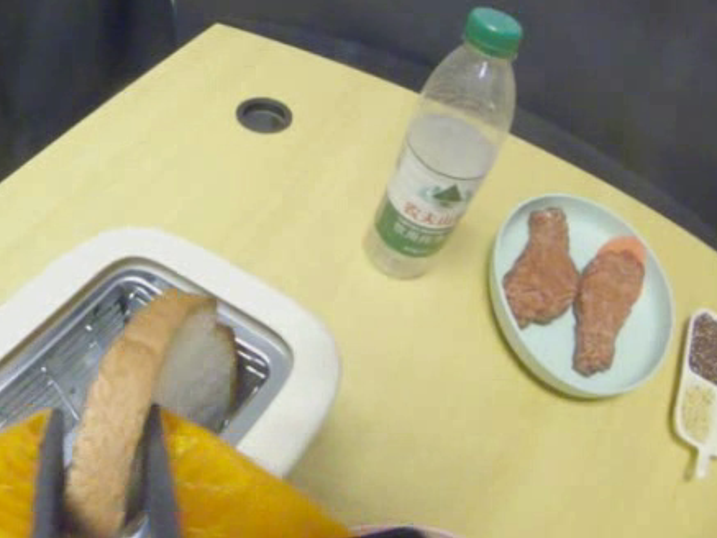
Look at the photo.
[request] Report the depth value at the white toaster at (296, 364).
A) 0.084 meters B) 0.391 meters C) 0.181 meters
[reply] C
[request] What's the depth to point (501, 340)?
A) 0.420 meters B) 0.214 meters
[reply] A
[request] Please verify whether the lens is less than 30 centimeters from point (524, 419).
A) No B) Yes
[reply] A
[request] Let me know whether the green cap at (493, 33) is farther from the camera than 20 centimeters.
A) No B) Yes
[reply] B
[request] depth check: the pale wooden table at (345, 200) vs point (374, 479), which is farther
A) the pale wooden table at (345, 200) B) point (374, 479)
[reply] A
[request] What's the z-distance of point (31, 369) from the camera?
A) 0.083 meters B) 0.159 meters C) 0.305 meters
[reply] B
